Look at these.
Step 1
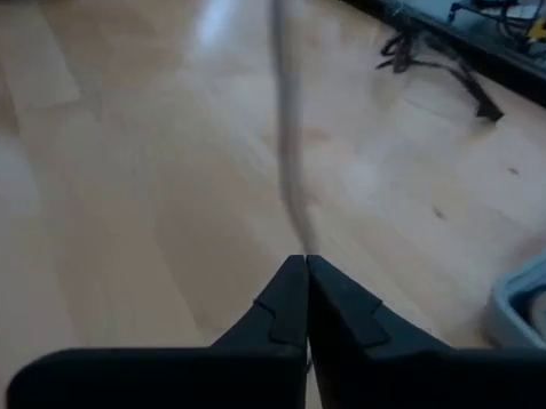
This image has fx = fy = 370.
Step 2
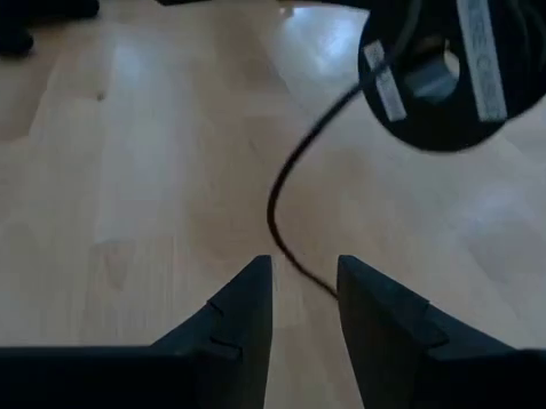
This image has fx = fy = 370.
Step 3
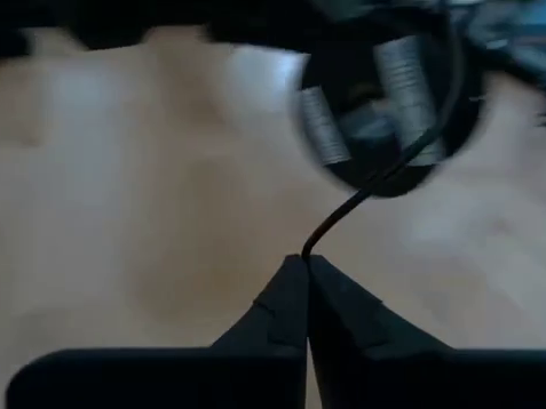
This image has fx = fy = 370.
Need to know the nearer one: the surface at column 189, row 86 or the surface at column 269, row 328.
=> the surface at column 269, row 328
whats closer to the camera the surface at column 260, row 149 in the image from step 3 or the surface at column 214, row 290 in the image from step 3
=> the surface at column 214, row 290 in the image from step 3
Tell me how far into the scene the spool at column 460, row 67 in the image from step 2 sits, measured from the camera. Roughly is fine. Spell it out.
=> thirteen centimetres
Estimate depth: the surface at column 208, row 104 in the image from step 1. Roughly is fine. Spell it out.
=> twenty-six centimetres
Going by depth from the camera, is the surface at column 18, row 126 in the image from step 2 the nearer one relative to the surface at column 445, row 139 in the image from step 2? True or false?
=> false
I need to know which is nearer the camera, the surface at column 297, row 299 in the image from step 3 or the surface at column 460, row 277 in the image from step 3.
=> the surface at column 297, row 299 in the image from step 3
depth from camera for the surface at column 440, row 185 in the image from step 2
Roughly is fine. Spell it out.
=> twenty-one centimetres
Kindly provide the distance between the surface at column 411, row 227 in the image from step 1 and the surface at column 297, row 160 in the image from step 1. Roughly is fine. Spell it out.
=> eight centimetres
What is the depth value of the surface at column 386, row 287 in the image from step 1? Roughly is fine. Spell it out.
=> seventeen centimetres
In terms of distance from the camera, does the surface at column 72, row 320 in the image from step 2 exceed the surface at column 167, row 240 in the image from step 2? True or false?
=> false
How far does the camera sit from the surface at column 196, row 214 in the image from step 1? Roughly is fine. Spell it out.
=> nineteen centimetres
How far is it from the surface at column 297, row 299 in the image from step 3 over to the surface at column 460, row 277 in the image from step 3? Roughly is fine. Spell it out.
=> fifteen centimetres
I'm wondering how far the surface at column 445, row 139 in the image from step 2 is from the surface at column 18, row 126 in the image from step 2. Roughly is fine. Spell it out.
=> twenty-four centimetres
